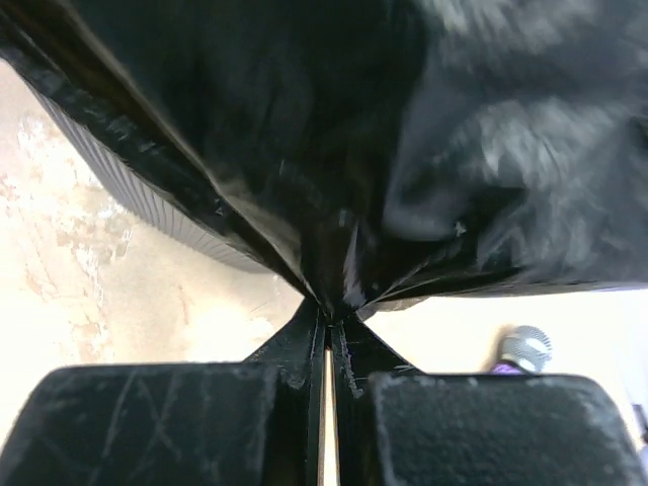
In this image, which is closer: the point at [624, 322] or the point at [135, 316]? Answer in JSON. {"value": "point at [135, 316]"}
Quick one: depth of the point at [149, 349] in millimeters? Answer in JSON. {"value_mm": 308}
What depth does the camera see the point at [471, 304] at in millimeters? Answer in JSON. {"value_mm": 443}
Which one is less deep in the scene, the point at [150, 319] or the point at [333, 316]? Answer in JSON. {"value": "point at [333, 316]"}
